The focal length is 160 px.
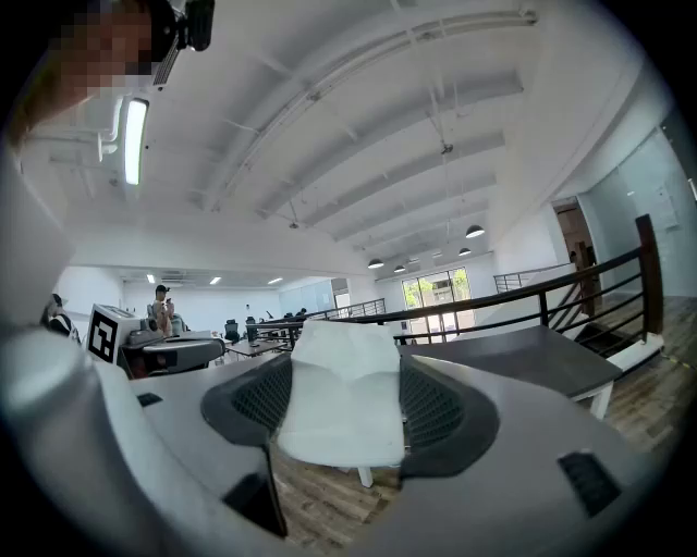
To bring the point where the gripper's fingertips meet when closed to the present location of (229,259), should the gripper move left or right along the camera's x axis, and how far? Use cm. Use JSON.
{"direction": "left", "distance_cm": 244.0}

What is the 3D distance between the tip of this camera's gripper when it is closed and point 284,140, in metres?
3.01

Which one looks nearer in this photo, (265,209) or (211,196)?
(211,196)

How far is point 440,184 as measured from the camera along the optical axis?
359.4 centimetres

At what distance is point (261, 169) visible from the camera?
7.883 ft

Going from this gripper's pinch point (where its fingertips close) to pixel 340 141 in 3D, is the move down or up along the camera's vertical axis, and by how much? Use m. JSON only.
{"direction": "up", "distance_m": 2.254}

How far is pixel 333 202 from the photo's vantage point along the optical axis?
4.09 m

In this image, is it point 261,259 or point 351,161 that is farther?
point 261,259

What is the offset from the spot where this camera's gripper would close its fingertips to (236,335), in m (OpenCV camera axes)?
(-3.671, 1.908, 4.626)

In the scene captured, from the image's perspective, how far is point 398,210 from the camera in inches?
184.09

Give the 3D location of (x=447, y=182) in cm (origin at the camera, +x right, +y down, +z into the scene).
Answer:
(250.0, -237.9, 342.8)

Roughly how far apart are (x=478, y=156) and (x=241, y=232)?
550.4 cm

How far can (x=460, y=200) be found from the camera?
4.07 meters

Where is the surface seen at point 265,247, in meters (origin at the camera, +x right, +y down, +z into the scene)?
(-1.981, -0.713, 3.712)

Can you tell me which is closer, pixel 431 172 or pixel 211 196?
pixel 211 196

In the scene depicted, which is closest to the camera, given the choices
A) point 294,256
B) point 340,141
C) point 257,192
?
point 340,141

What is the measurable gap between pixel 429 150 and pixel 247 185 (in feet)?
11.79

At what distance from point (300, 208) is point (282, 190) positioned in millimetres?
927

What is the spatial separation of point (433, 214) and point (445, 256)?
203.8cm

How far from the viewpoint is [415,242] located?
6.43m

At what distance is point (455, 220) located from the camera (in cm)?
492.4

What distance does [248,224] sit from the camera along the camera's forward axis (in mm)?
3433

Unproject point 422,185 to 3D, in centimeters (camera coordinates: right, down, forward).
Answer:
(188.4, -231.0, 363.6)

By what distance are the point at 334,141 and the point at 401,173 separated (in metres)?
1.70

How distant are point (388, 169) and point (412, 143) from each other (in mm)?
772

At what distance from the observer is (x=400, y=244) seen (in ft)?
21.48

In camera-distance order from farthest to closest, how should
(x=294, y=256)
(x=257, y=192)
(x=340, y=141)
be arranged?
(x=294, y=256)
(x=257, y=192)
(x=340, y=141)
